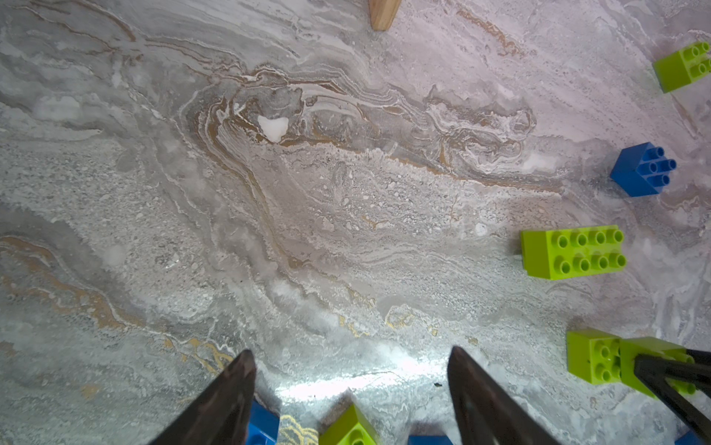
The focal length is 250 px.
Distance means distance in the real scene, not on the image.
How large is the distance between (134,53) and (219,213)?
114 millimetres

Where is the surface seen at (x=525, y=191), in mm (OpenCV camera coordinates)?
(149, -21, 216)

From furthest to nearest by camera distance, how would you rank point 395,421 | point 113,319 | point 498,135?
1. point 498,135
2. point 395,421
3. point 113,319

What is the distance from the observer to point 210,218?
0.551ft

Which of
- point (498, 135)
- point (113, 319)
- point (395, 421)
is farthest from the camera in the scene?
point (498, 135)

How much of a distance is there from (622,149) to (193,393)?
1.325ft

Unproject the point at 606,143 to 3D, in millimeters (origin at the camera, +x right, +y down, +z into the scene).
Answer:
(240, -67, 236)

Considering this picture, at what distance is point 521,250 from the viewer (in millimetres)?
211

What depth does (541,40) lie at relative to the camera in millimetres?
230

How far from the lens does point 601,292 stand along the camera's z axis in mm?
224

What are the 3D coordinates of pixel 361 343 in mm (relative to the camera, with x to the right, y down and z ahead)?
(6, 85, 181)

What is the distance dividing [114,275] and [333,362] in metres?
0.15

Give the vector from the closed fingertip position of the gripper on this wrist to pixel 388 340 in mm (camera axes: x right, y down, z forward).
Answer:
(26, 34, 90)

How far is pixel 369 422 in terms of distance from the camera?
0.586 feet

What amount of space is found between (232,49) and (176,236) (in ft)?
0.42

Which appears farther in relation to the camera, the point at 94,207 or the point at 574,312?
the point at 574,312

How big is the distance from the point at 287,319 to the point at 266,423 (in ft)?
0.19

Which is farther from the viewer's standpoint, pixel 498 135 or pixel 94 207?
pixel 498 135

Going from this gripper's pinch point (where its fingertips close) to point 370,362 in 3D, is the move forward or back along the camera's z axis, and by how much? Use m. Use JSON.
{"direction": "forward", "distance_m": 0.086}

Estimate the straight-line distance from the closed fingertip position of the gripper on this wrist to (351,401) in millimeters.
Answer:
108

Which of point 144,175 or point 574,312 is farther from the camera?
point 574,312

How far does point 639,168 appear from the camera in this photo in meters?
0.22

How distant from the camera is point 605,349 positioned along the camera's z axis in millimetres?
195

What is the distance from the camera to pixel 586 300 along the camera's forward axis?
0.22 meters

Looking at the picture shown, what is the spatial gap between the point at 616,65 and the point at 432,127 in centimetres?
21.1

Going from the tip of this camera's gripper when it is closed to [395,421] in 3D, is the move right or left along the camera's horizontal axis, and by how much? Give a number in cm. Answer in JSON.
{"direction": "right", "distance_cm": 3.1}

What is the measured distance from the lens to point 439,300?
0.638 ft
